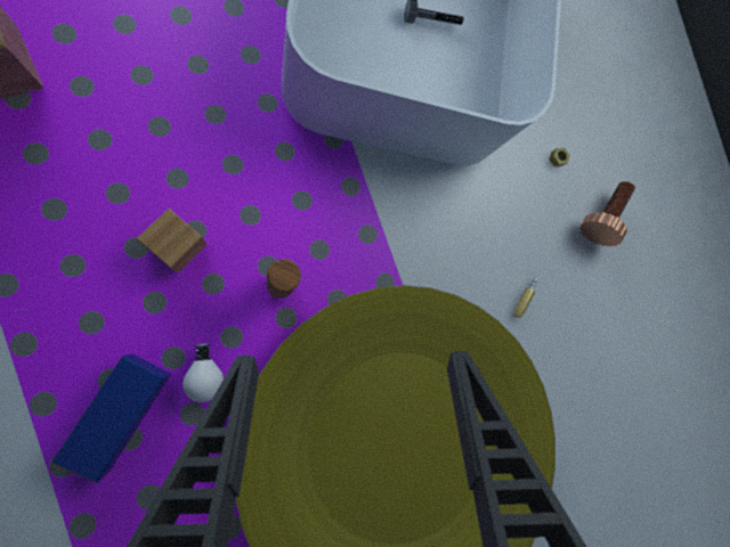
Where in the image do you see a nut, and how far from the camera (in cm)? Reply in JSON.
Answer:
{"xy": [561, 154], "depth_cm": 42.2}

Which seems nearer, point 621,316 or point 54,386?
point 54,386

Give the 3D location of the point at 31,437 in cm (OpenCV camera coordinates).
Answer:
(-23.1, 11.3, 29.6)

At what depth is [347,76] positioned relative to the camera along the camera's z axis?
379mm

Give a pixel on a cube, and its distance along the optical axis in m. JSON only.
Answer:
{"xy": [172, 241], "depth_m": 0.303}

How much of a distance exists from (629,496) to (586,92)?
397 millimetres

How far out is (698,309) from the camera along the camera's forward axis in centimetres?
44.3

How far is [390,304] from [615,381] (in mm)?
240

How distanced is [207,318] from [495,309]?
24.8 cm

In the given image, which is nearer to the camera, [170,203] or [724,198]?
[170,203]

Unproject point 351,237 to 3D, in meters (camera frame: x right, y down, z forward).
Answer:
(-0.011, -0.031, 0.365)

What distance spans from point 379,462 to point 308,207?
8.49 inches

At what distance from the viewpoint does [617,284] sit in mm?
423

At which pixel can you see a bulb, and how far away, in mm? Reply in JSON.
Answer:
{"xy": [202, 376], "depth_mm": 301}

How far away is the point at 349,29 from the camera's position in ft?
1.26

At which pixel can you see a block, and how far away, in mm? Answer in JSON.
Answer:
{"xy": [112, 418], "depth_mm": 285}

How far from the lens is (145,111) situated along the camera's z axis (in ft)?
1.11

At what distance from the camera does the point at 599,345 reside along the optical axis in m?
0.41

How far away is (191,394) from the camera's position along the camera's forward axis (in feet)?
0.99

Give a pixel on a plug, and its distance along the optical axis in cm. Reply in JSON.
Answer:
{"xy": [525, 300], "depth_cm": 38.7}

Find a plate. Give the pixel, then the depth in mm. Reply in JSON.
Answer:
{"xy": [381, 425], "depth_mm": 348}

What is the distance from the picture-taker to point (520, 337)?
39.2 centimetres
